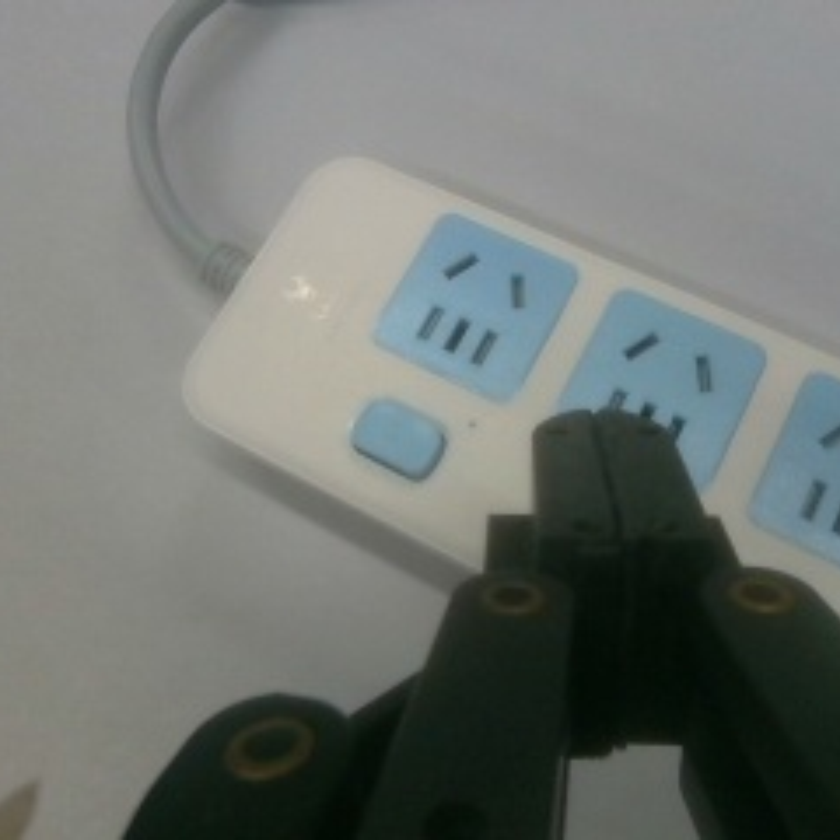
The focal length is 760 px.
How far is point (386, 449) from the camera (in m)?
0.151
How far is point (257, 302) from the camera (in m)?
0.163
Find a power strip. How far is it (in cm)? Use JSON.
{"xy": [313, 316], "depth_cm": 16.1}
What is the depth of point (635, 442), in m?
0.108
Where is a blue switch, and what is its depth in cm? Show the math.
Pixel: (400, 435)
Edges: (359, 417), (440, 458)
Size in pixels = sqrt((440 - 359)^2 + (458 - 417)^2) = 91 px
Physical size ≈ 1.9 cm
Depth = focal length * physical size / size in pixels = 760 * 1.9 / 91 = 15.9 cm
